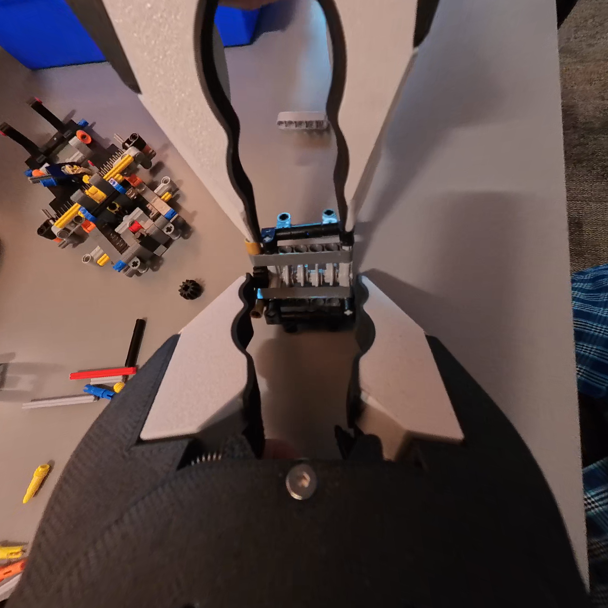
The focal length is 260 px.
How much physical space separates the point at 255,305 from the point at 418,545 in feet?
0.365

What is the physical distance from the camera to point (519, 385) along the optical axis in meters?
0.126

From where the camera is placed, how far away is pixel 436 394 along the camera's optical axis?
7.0 cm

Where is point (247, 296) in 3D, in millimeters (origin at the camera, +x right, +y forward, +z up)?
(-27, 120, 4)

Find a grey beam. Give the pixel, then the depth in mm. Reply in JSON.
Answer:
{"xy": [302, 120], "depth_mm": 184}

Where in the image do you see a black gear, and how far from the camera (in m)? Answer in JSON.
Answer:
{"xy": [189, 289], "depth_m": 0.165}

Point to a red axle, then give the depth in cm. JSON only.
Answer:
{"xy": [102, 373], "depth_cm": 16.4}

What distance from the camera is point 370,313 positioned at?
101mm

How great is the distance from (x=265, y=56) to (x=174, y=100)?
210mm

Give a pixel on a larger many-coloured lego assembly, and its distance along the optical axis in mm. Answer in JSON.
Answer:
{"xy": [105, 204], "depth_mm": 176}

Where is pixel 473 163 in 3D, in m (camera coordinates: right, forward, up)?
(0.106, 0.160, 0.088)

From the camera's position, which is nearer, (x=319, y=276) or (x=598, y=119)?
(x=319, y=276)

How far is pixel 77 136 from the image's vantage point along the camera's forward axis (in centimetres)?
21.1

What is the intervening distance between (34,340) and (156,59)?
8.55 inches

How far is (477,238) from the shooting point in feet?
0.484

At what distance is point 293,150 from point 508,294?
16.8 centimetres

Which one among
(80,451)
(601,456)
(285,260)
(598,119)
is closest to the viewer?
(80,451)

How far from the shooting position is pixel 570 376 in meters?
0.123

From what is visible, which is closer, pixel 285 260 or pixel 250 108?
pixel 285 260

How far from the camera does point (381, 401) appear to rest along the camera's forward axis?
68 millimetres

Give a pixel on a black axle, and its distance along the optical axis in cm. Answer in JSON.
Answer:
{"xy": [135, 342], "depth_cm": 16.6}

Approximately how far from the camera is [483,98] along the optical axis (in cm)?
17.0
